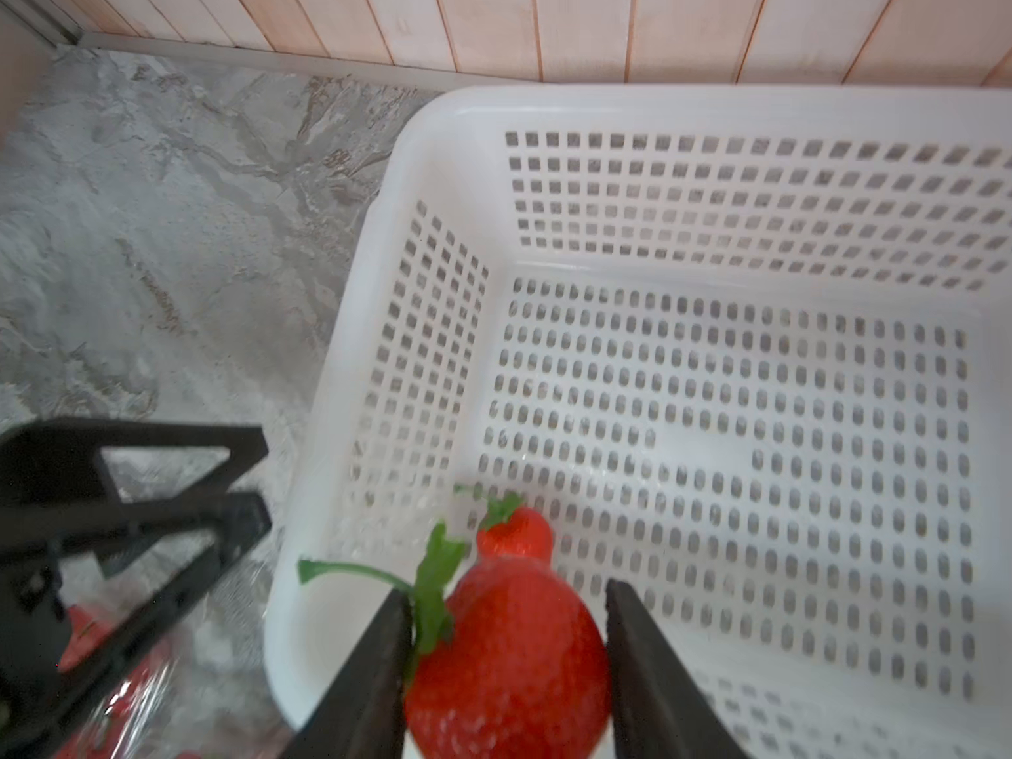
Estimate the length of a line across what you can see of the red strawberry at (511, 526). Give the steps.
True span ~ 3.7 cm
Endpoints: (481, 523), (552, 530)
Span in pixels = sqrt((552 - 481)**2 + (530 - 523)**2) = 71 px
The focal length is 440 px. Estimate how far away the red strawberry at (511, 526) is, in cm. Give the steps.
Distance from the camera = focal length * true span / span in pixels = 440 * 3.7 / 71 = 22.9 cm
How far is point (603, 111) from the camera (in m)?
0.201
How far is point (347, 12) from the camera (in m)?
0.359
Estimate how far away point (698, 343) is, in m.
0.271
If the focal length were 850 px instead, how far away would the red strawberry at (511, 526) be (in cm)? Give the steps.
Distance from the camera = focal length * true span / span in pixels = 850 * 3.7 / 71 = 44.3 cm
